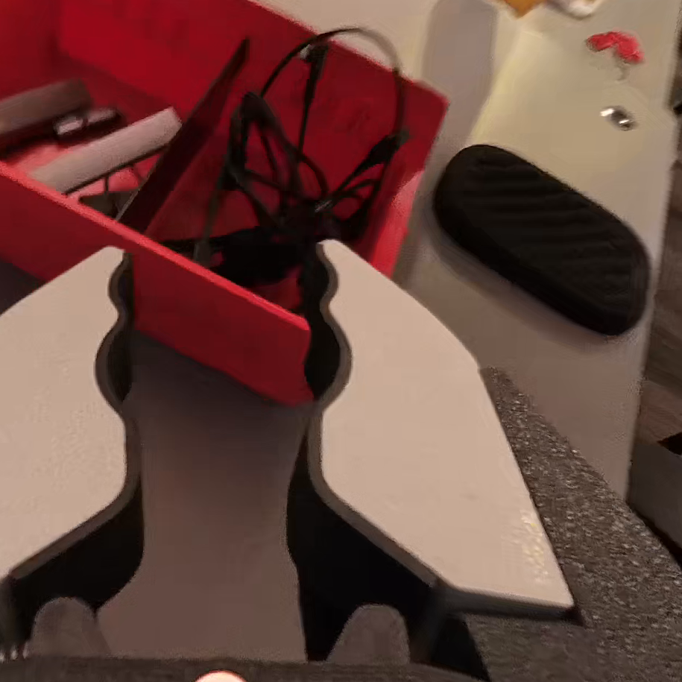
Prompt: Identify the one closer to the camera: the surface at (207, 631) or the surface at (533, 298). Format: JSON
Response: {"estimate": "surface at (207, 631)"}

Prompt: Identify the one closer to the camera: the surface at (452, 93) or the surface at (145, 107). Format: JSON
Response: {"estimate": "surface at (145, 107)"}

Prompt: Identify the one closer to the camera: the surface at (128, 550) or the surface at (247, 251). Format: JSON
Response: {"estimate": "surface at (128, 550)"}

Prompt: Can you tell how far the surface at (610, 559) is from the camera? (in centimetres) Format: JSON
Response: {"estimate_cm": 7.5}

